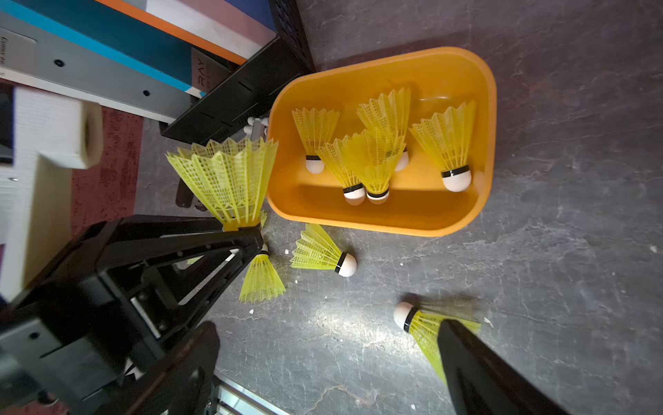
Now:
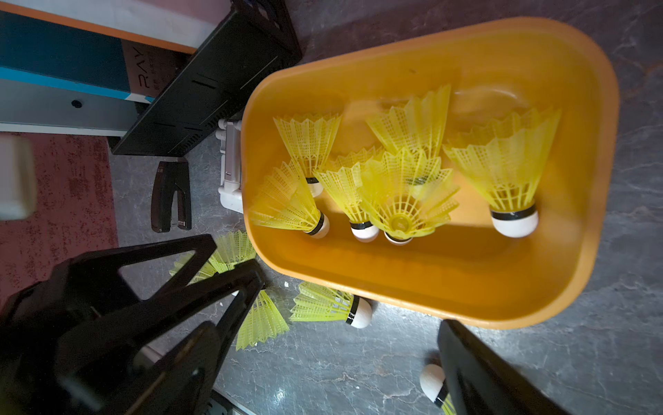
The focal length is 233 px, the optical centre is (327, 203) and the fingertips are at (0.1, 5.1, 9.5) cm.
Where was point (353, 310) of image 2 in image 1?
[340, 262]
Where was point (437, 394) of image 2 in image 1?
[405, 320]
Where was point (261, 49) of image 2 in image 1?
[289, 67]
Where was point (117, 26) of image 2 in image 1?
[204, 36]
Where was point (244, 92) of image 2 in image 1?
[271, 97]
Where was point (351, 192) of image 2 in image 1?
[343, 160]
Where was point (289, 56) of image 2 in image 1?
[308, 73]
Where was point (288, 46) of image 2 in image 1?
[308, 67]
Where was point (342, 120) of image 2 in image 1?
[340, 115]
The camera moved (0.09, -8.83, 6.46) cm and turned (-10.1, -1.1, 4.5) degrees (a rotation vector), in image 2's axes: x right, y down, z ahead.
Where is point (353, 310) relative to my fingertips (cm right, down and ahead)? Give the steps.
Match in image 1: (340, 262)
Lens distortion: small
Without the rotation = (340, 262) rotated by (10.1, 1.1, -4.5) degrees = (347, 219)
Shift in y = 219 - 310 = -91 px
Pixels from centre = 219 - 203 = 16 px
Depth = (focal length × move down - pixels from centre × move ahead) / shift = (233 × (-8.83) - 16 × 6.46) / (-91) = (-2057.39 - 103.36) / (-91) = -2160.75 / (-91) = 23.7 cm
Right of the camera ≈ 2.7 cm
Down from the camera ≈ 10.1 cm
From the fingertips = (right, down, depth) - fingertips = (2.7, 10.1, 23.7) - (0.1, 5.1, 9.5) = (2.6, 5.0, 14.2) cm
Between the fingers? no
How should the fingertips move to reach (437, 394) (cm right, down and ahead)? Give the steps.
Match in image 1: (405, 320)
Lens distortion: small
Without the rotation = (405, 320) rotated by (10.1, 1.1, -4.5) degrees = (412, 267)
Shift in y = 267 - 394 = -127 px
Pixels from centre = 267 - 203 = 64 px
Depth = (focal length × move down - pixels from centre × move ahead) / shift = (233 × (-8.83) - 64 × 6.46) / (-127) = (-2057.39 - 413.44) / (-127) = -2470.83 / (-127) = 19.5 cm
Right of the camera ≈ 9.2 cm
Down from the camera ≈ 15.0 cm
From the fingertips = (right, down, depth) - fingertips = (9.2, 15.0, 19.5) - (0.1, 5.1, 9.5) = (9.1, 9.9, 10.0) cm
Between the fingers? no
